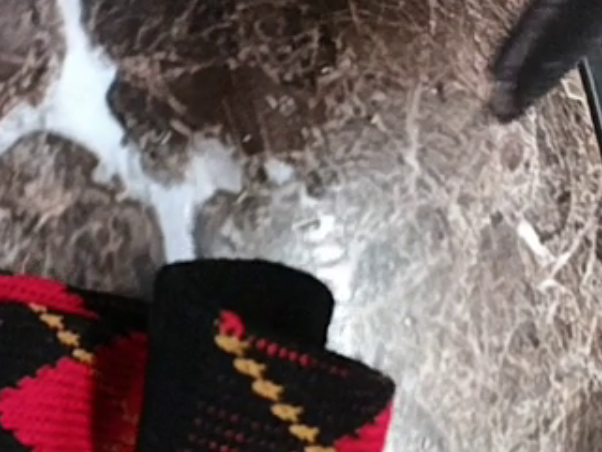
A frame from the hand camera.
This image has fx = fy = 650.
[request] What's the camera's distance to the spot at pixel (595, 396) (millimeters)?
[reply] About 133 millimeters from the camera.
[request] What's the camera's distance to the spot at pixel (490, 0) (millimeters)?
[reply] About 139 millimeters from the camera.
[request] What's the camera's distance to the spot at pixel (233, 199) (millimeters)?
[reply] About 115 millimeters from the camera.
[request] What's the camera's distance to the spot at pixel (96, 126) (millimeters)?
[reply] About 109 millimeters from the camera.
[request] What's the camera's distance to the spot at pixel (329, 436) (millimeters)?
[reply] About 76 millimeters from the camera.
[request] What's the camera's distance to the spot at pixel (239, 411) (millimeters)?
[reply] About 73 millimeters from the camera.
